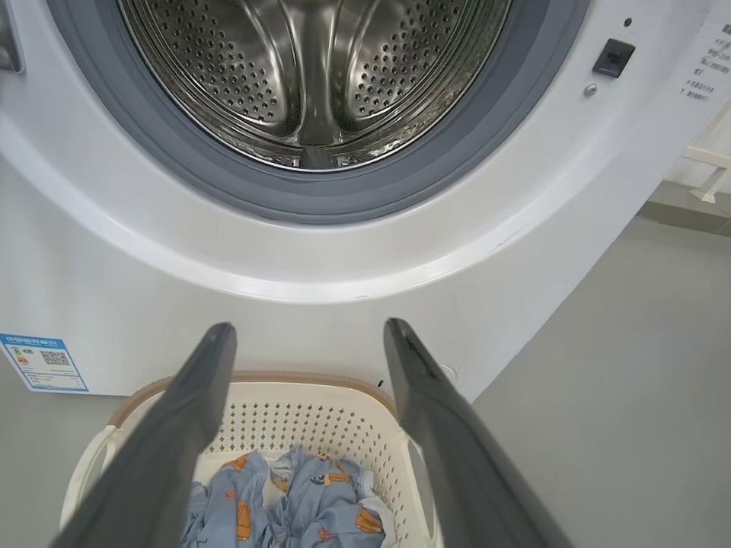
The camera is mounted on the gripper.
Prompt: Does the surface at (537, 141) fall at a range of less than 70cm from the camera?
Response: yes

Prompt: Report the depth value at the surface at (515, 90). Report lengths in cm.
Response: 26.7cm

Prompt: how far is the surface at (482, 99) from the surface at (354, 387) in real life
Report lengths in cm.
Response: 29.3cm

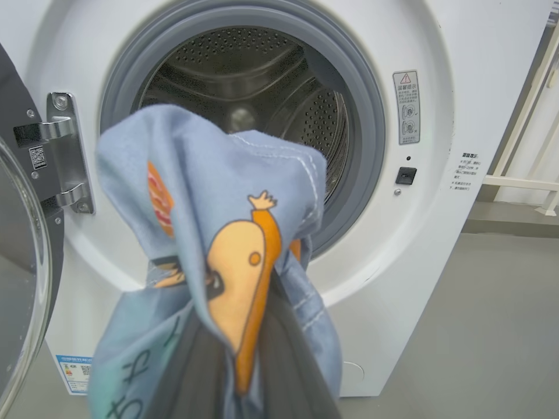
Prompt: Does the surface at (553, 376) fall at a range of less than 40cm from the camera?
Response: no

Prompt: Report the depth value at the surface at (382, 75). Report lengths in cm.
Response: 30.9cm

Prompt: how far is the surface at (382, 75) from the surface at (489, 401) in real life
Report lengths in cm.
Response: 68.9cm

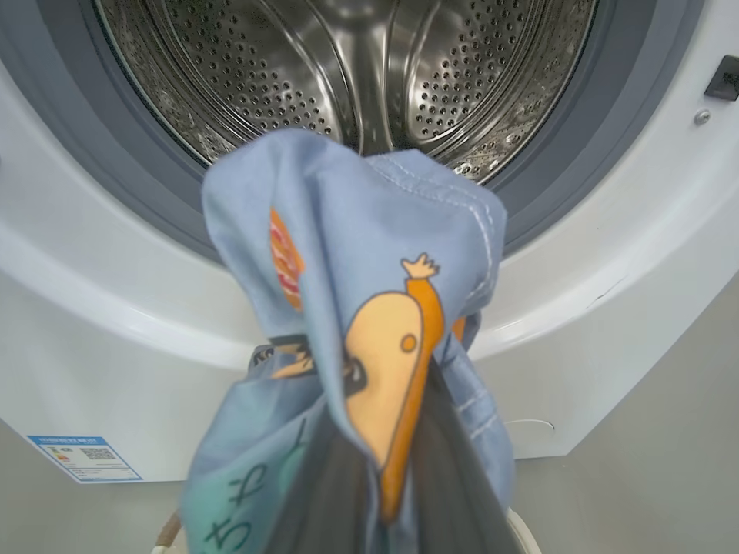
Prompt: Does the surface at (676, 62) fall at a range of less than 40cm from the camera?
Response: yes

Prompt: Report the depth value at the surface at (557, 352). Report lengths in cm.
Response: 32.1cm

Prompt: how far is the surface at (175, 456) from the surface at (102, 365) in real life
Report lengths in cm.
Response: 14.7cm

